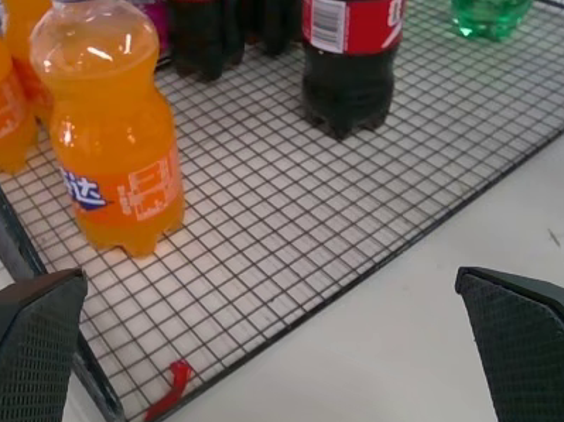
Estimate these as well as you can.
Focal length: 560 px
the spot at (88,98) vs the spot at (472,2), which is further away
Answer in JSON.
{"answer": "spot at (472,2)"}
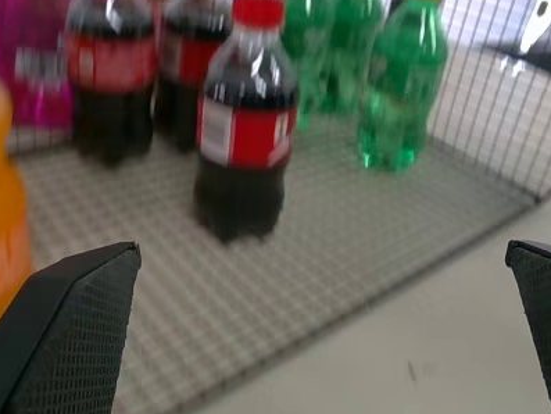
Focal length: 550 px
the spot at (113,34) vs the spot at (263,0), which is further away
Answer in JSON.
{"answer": "spot at (113,34)"}
